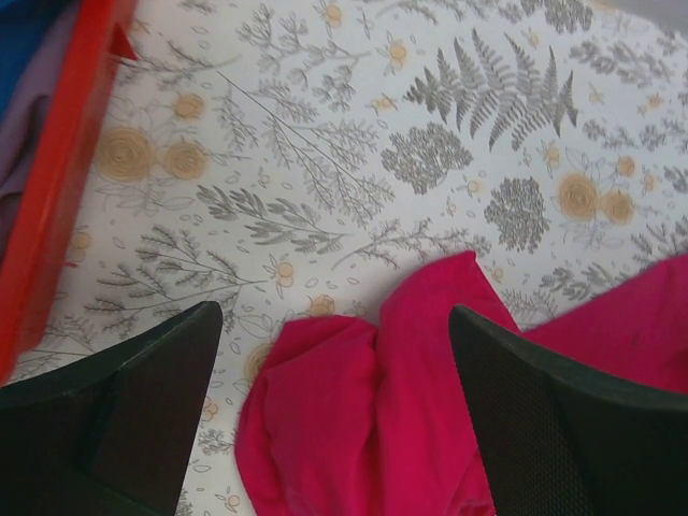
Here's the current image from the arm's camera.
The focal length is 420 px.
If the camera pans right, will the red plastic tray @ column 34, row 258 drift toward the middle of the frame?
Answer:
no
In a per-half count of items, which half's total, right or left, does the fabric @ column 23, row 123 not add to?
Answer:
right
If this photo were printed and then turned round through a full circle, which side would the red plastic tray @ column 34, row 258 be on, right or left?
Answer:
left
